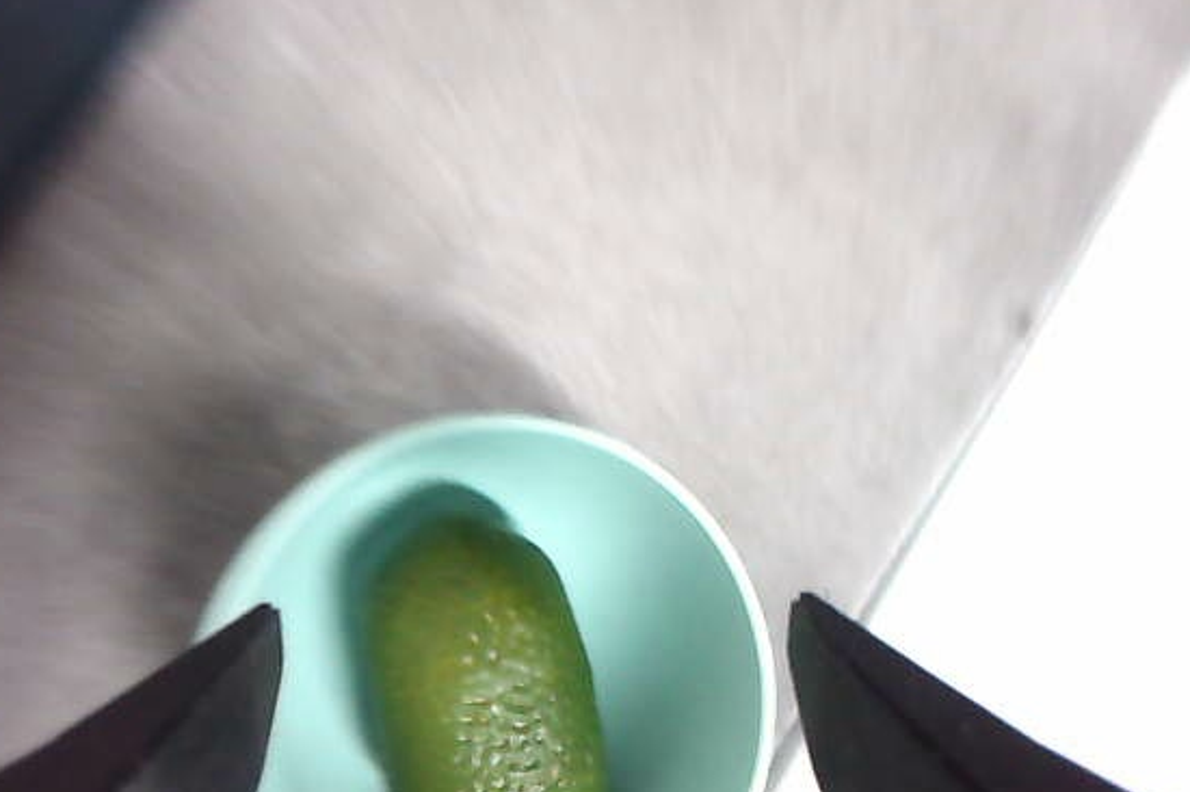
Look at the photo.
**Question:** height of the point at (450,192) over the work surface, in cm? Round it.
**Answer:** Its height is 0 cm.

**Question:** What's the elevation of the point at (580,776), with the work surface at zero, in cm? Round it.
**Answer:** It's 5 cm up.

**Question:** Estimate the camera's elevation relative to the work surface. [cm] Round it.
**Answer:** The camera is at 25 cm.

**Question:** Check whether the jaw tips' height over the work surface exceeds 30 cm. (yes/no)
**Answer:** no

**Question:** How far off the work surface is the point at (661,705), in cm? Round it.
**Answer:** It's 3 cm up.

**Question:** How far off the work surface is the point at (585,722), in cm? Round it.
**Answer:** It's 4 cm up.

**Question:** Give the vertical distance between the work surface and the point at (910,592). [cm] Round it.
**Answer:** Its height is 0 cm.

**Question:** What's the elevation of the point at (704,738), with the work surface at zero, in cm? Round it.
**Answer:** Its height is 4 cm.

